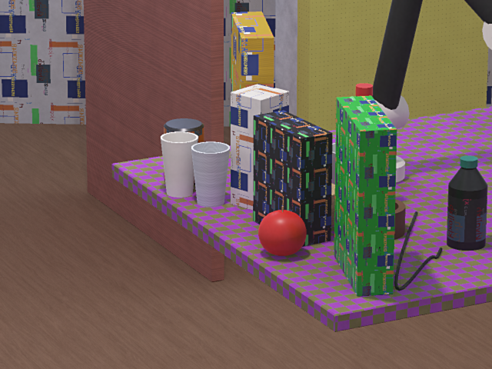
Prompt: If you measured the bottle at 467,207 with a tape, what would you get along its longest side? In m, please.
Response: 0.16 m.

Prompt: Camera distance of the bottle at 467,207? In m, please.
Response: 3.86 m.

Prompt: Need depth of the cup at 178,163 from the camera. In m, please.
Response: 4.12 m.

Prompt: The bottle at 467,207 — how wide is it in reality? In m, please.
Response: 0.07 m.

